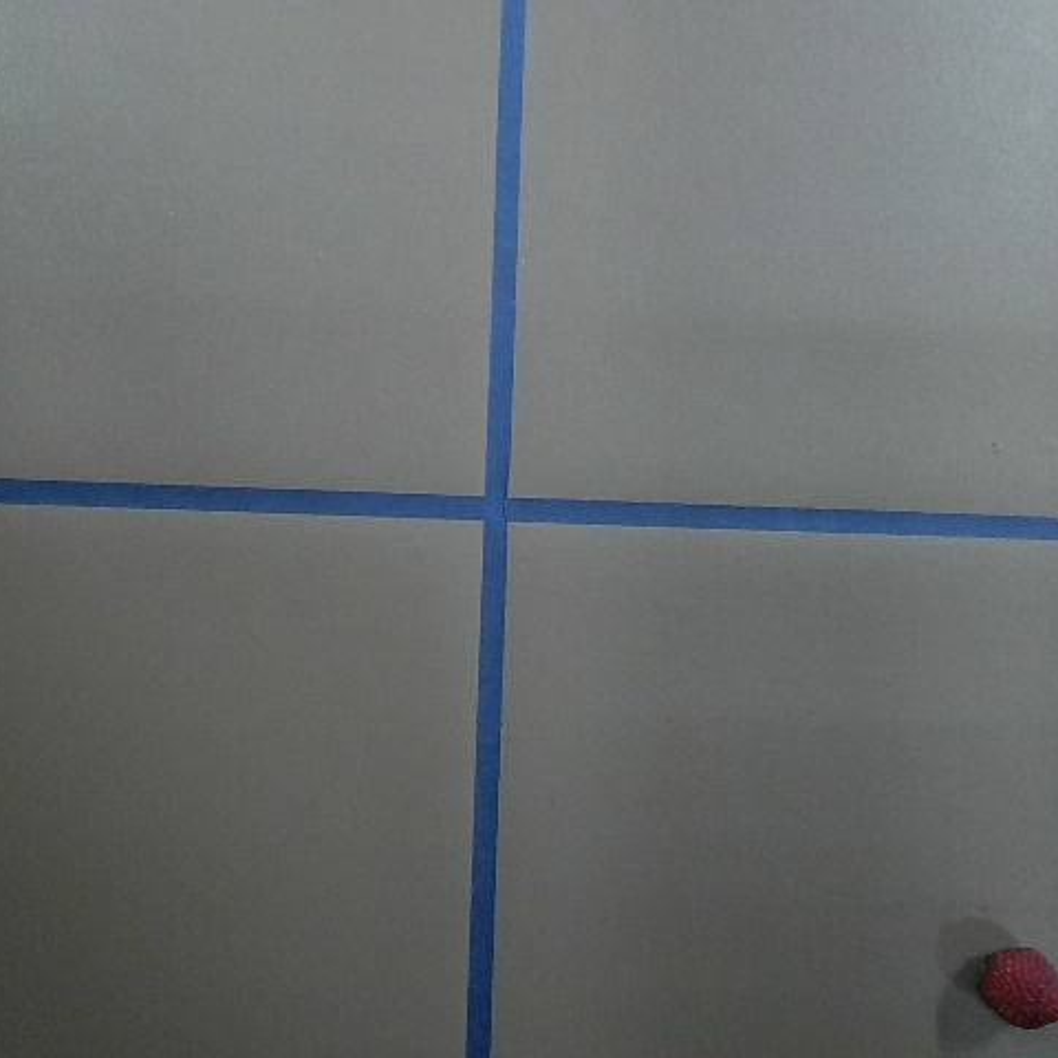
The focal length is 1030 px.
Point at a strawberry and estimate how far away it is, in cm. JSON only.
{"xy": [1023, 986], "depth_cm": 39.5}
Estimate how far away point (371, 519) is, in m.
0.413
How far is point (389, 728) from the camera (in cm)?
41.2
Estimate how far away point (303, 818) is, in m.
0.410
